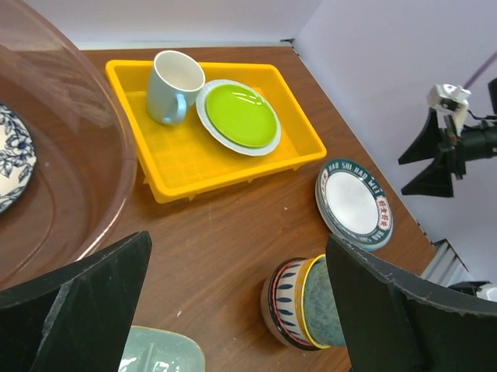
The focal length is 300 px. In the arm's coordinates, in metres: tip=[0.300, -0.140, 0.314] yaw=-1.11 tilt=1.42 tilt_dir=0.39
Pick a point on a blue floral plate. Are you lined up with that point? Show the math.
Blue floral plate: pixel (18, 158)
Spot straight below the gripper: (135, 321)
Gap right in the picture ≈ -0.184 m
Gap up in the picture ≈ 0.178 m
Picture right, in the arm's axes = (cos(yaw), sin(yaw)) = (cos(-1.11), sin(-1.11)) = (0.445, -0.896)
Picture up, in the arm's axes = (-sin(yaw), cos(yaw)) = (0.896, 0.445)
Move = gap right * picture right + gap up * picture up = -0.184 * (0.445, -0.896) + 0.178 * (0.896, 0.445) = (0.078, 0.244) m
New position = tip + move = (0.300, -0.140) + (0.078, 0.244) = (0.378, 0.104) m
Distance to move = sqrt(0.078^2 + 0.244^2) = 0.256 m
Lined up (within 0.02 m)? 0.256 >= 0.02, so no
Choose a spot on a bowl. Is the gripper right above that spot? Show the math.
Bowl: pixel (66, 212)
Spot straight below the gripper: (135, 321)
Gap right in the picture ≈ -0.113 m
Gap up in the picture ≈ 0.125 m
Picture right, in the arm's axes = (cos(yaw), sin(yaw)) = (cos(-1.11), sin(-1.11)) = (0.445, -0.896)
Picture up, in the arm's axes = (-sin(yaw), cos(yaw)) = (0.896, 0.445)
Move = gap right * picture right + gap up * picture up = -0.113 * (0.445, -0.896) + 0.125 * (0.896, 0.445) = (0.062, 0.157) m
New position = tip + move = (0.300, -0.140) + (0.062, 0.157) = (0.362, 0.017) m
Distance to move = sqrt(0.062^2 + 0.157^2) = 0.169 m
Lined up (within 0.02 m)? 0.169 >= 0.02, so no
